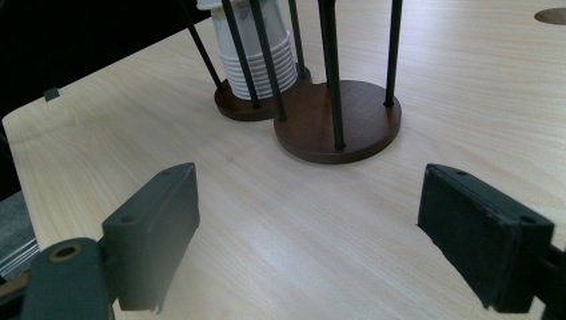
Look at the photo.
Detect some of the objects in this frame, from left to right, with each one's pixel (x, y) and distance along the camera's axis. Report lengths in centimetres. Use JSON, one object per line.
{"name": "white paper cup", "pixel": [275, 30], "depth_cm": 25.8}
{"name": "brown wooden cup holder", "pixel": [335, 120], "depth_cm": 19.7}

